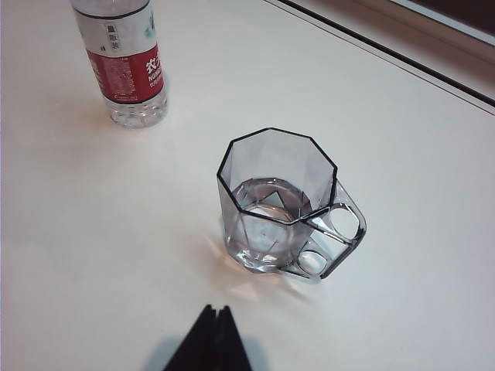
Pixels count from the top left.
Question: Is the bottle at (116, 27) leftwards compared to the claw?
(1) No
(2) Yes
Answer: (2)

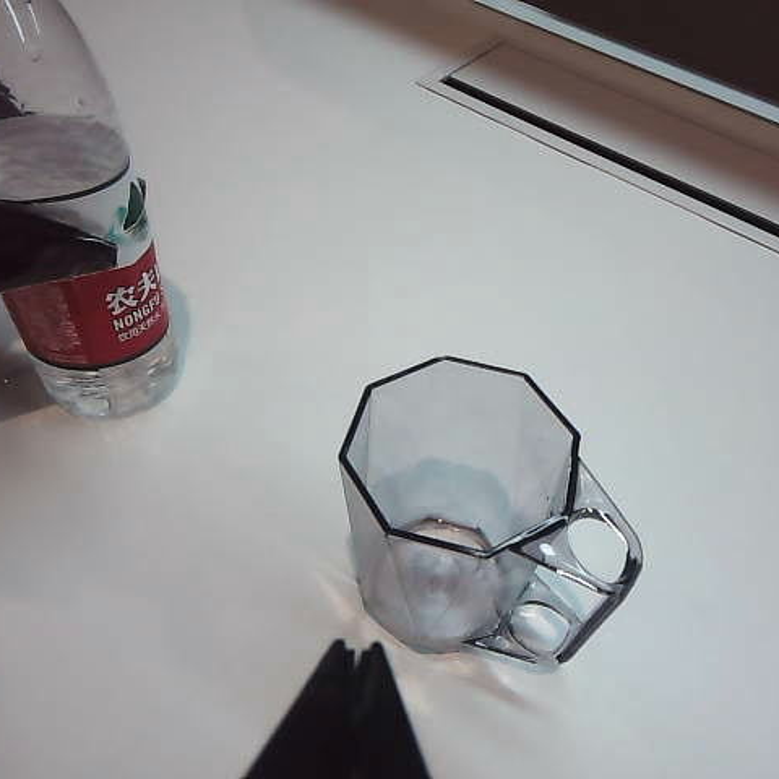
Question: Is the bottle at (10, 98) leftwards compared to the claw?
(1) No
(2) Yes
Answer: (2)

